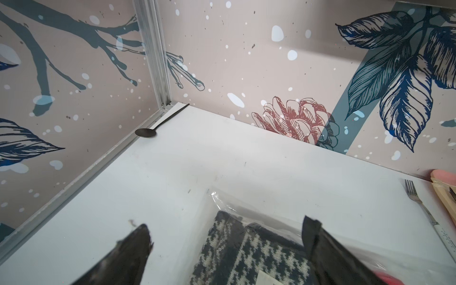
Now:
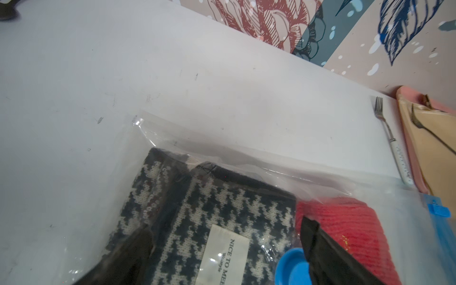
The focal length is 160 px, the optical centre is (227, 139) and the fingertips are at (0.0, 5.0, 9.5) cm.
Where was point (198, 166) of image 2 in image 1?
[248, 225]
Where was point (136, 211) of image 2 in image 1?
[210, 252]
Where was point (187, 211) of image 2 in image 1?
[242, 256]
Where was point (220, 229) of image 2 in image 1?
[264, 275]
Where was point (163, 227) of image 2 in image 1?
[227, 263]
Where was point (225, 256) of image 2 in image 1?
out of view
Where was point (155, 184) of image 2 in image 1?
[223, 234]
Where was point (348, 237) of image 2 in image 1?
out of view
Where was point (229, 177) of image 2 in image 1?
[270, 235]
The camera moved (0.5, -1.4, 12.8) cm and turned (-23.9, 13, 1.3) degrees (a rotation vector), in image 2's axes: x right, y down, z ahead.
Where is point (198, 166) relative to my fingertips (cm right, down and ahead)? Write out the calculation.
In image 1: (248, 225)
Lens distortion: small, but non-square pixels can throw off triangulation
Estimated depth ≈ 17.4 cm
Right of the camera ≈ -3.2 cm
Down from the camera ≈ 2.7 cm
From the fingertips = (right, down, depth) − fingertips = (-3.2, 2.7, 17.4) − (0.0, 5.0, 9.5) = (-3.2, -2.3, 7.9) cm
Between the fingers? no
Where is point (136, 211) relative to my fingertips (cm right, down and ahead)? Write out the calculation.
In image 1: (210, 252)
Lens distortion: small
With the camera's turn undone = (210, 252) rotated by (23.9, -13, -1.3) degrees = (179, 174)
Shift in x = 179 − 136 = 43 px
Pixels from centre = 179 − 227 = -48 px
Depth = (focal length × move right − pixels from centre × move ahead) / shift = (160 × 0.5 − (-48) × 12.8) / 43 = (80 − (-614.4)) / 43 = 694.4 / 43 = 16.1 cm
Right of the camera ≈ -9.1 cm
Down from the camera ≈ 6.9 cm
From the fingertips = (right, down, depth) − fingertips = (-9.1, 6.9, 16.1) − (0.0, 5.0, 9.5) = (-9.1, 1.9, 6.6) cm
Between the fingers? no
